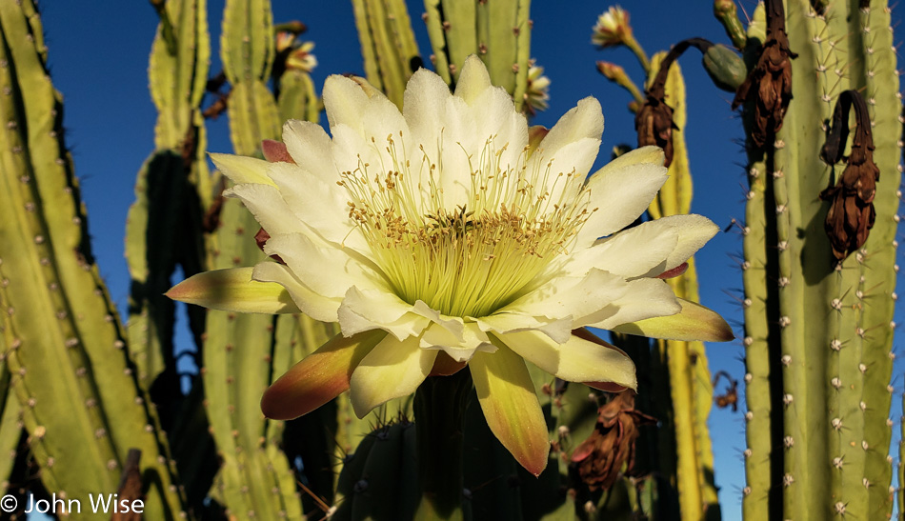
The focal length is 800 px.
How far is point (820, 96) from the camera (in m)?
0.389
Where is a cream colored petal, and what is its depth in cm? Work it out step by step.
Position in the image: (573, 358)
Opposite edges: (496, 335), (634, 374)
Span in pixels = sqrt((634 - 496)**2 + (374 - 335)**2) = 143 px
Actual span ~ 3.6 cm
Depth = focal length * actual span / span in pixels = 800 * 3.6 / 143 = 20.1 cm
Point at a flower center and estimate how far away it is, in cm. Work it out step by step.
Position in the image: (467, 231)
Opposite edges: (349, 214), (579, 228)
Span in pixels = sqrt((579 - 349)**2 + (228 - 214)**2) = 230 px
Actual span ~ 6.7 cm
Depth = focal length * actual span / span in pixels = 800 * 6.7 / 230 = 23.3 cm
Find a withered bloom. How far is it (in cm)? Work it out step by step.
Position in the image: (851, 180)
Opposite edges: (841, 260), (853, 90)
Span in pixels = sqrt((853 - 841)**2 + (260 - 90)**2) = 170 px
Actual span ~ 7.2 cm
Depth = focal length * actual span / span in pixels = 800 * 7.2 / 170 = 33.9 cm
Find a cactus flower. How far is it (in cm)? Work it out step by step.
Position in the image: (457, 250)
Opposite edges: (179, 285), (728, 327)
Span in pixels = sqrt((728 - 179)**2 + (327 - 285)**2) = 551 px
Actual span ~ 15.4 cm
Depth = focal length * actual span / span in pixels = 800 * 15.4 / 551 = 22.4 cm
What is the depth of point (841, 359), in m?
0.359
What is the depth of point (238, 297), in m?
0.207
